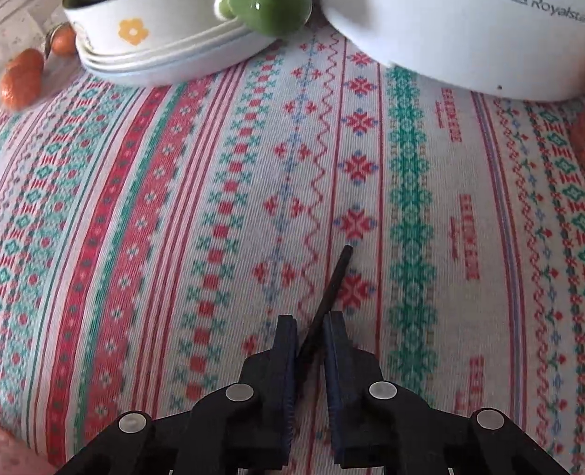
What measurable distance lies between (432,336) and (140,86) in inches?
9.06

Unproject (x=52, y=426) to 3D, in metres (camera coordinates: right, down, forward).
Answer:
(-0.117, 0.091, 0.116)

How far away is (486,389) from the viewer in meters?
0.108

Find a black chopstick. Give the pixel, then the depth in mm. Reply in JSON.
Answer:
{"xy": [332, 285], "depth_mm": 133}

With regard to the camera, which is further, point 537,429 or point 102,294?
point 102,294

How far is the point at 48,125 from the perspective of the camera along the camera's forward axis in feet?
0.683

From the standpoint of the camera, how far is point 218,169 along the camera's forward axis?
0.546ft

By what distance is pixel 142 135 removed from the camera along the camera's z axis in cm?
18.5

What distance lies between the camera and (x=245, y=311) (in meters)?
0.135

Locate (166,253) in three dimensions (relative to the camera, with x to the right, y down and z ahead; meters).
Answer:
(-0.058, 0.007, 0.150)

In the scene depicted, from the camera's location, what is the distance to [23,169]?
19.1cm

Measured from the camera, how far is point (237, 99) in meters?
0.189

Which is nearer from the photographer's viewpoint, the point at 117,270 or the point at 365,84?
the point at 117,270

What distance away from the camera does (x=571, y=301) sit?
0.116 m

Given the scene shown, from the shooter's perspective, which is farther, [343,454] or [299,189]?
[299,189]

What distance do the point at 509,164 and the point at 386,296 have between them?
0.328 feet

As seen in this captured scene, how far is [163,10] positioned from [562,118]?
24.7 cm

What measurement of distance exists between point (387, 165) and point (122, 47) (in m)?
0.164
